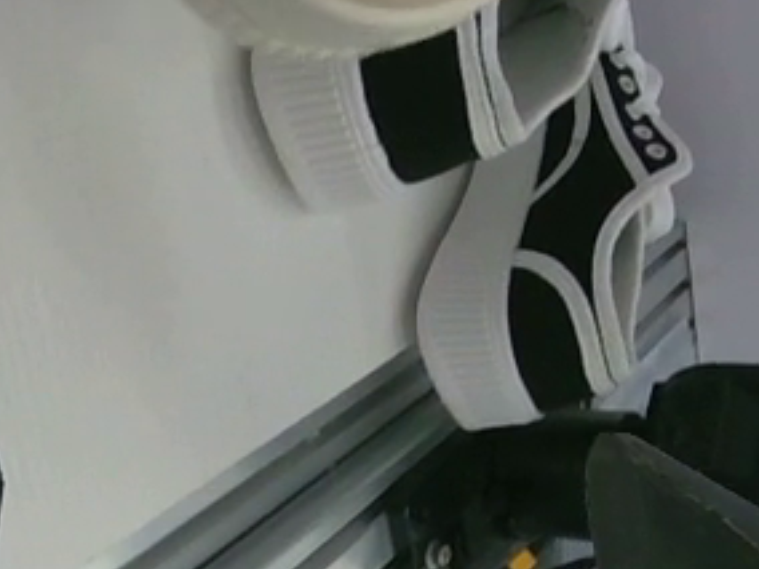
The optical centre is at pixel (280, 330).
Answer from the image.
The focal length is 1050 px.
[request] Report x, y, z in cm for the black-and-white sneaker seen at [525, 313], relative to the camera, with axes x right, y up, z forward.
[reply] (9.8, 0.7, 42.0)
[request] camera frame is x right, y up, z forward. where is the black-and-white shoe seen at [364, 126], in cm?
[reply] (2.7, 6.6, 33.9)
